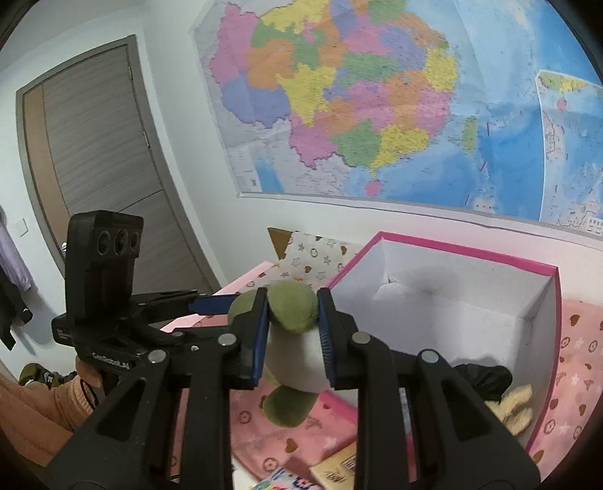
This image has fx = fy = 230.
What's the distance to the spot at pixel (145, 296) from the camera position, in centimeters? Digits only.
19
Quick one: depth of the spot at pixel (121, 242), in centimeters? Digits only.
15
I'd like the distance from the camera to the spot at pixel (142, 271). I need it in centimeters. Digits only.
123
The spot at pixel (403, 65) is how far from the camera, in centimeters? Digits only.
22
